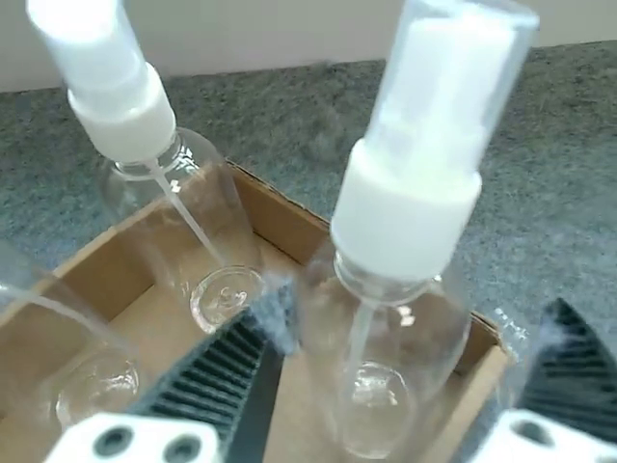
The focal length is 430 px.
### In terms of distance from the camera, does the surface at (50, 430) exceed the surface at (516, 171)? Format: JSON
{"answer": false}

### the depth at the cardboard box at (279, 216) in inches? Round it. Format: JSON
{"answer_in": 8}

### How much is the distance from the surface at (105, 71) to the cardboard box at (279, 216) in inches? Round it. Format: JSON
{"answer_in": 4}

### I need to know which of the surface at (15, 189) and the surface at (105, 71) is farther from the camera. Format: JSON
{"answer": "surface at (15, 189)"}

### distance the surface at (15, 189) and the surface at (516, 171)
I need it in inches. Round it. Format: JSON
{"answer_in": 12}

### Is the camera more than 6.3 inches away from the surface at (76, 131)? Format: JSON
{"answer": true}

### How far from the surface at (50, 430) is the surface at (39, 150) in inches? Round it. Format: JSON
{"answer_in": 8}

### Can you tell how far the surface at (39, 150) is from the camera in inches? Round it. Format: JSON
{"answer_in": 12}

